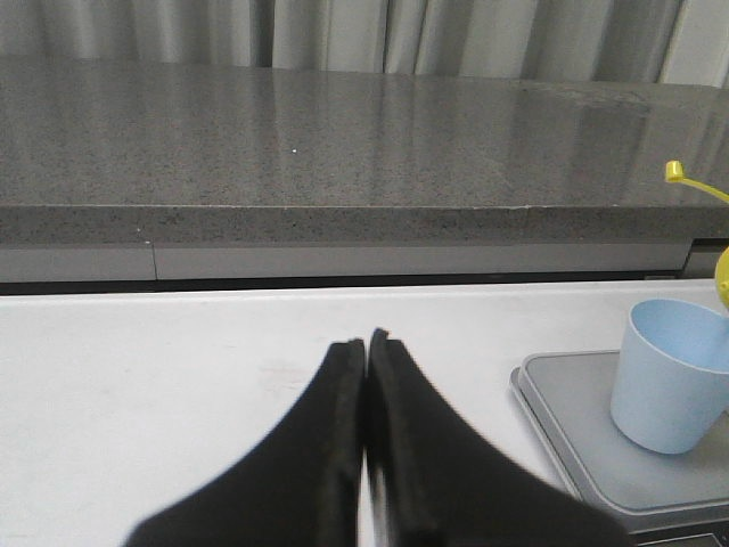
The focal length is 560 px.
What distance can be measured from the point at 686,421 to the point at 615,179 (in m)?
0.37

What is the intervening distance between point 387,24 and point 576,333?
0.76 m

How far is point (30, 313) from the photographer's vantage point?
518 mm

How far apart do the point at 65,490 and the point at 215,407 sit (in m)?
0.11

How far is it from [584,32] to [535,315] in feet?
2.72

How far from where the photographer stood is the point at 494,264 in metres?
0.62

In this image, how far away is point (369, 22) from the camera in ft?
3.48

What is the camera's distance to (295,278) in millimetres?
588

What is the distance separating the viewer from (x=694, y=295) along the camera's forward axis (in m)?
0.63

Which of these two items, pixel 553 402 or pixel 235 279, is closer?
pixel 553 402

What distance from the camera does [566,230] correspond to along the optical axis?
0.59m

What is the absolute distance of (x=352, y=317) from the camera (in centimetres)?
54.8

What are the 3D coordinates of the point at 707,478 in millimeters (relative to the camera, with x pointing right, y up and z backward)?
(219, -147, -360)

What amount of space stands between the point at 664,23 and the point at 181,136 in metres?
1.01

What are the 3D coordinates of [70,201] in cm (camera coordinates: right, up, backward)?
(-26.9, 4.3, -51.2)

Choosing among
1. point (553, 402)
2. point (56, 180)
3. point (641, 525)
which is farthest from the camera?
point (56, 180)

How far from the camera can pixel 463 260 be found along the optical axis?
60.9 centimetres

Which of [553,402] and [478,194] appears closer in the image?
[553,402]

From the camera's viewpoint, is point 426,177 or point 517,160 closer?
point 426,177

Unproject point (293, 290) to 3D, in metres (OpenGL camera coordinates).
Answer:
(-0.075, -0.044, -0.581)

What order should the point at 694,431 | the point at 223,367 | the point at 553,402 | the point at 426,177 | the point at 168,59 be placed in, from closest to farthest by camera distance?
the point at 694,431
the point at 553,402
the point at 223,367
the point at 426,177
the point at 168,59

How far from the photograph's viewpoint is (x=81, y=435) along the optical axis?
0.40 m

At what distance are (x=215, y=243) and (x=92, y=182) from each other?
13.4 centimetres
